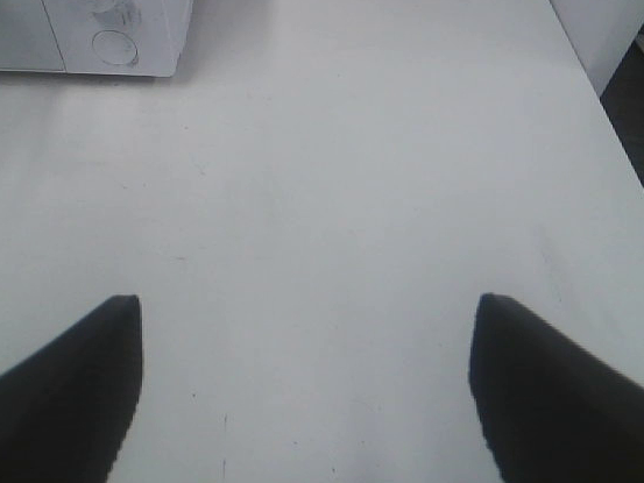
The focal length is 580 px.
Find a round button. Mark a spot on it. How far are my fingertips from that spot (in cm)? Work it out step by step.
Where the fingertips would meet: at (310, 337), depth ≈ 12.0 cm
Round button: at (114, 45), depth ≈ 48.6 cm
Forward = object depth - fingertip depth = 48.6 - 12.0 = 36.6 cm
Right of the fingertips ≈ -16.2 cm
Down from the fingertips ≈ -14.8 cm
Straight-line distance = √(forward² + right² + down²) = √(36.6² + (-16.2)² + (-14.8)²) = 42.7 cm
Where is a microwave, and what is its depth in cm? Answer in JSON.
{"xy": [96, 1], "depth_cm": 43.6}
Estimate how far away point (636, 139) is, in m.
1.563
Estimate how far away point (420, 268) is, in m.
0.418
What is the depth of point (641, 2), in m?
0.524
